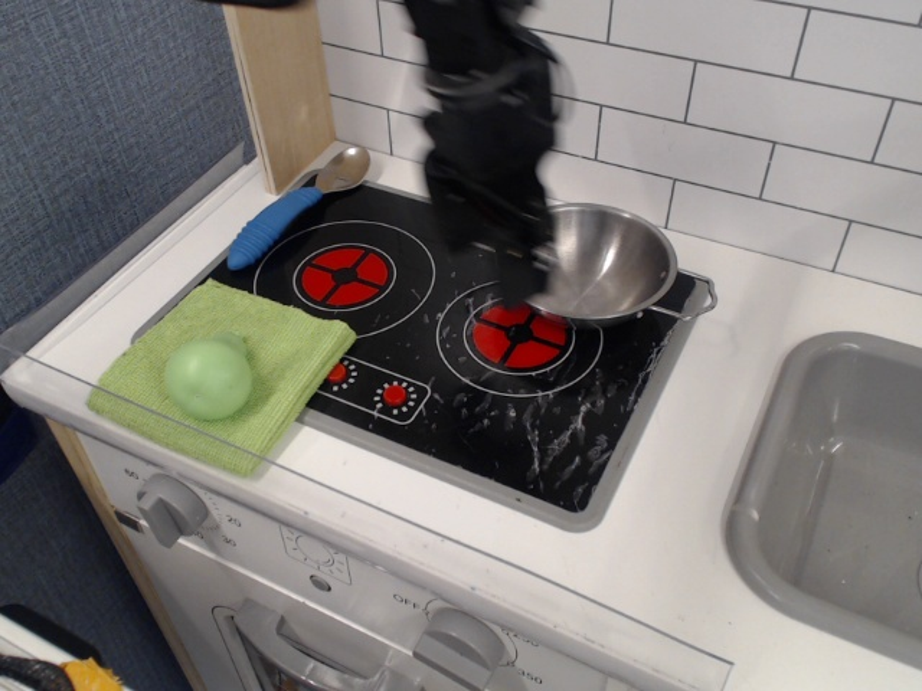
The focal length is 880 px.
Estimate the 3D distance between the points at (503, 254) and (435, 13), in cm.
10.4
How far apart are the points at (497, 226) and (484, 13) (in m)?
0.088
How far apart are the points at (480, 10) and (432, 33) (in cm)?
2.3
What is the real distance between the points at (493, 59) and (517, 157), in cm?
4.9
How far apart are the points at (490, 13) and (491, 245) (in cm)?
9.8
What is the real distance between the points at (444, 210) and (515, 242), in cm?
7.2
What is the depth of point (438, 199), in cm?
43.7
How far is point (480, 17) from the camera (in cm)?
34.2
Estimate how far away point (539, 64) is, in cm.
37.0
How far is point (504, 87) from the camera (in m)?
0.368
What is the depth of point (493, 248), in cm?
39.4
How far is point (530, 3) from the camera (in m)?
0.367
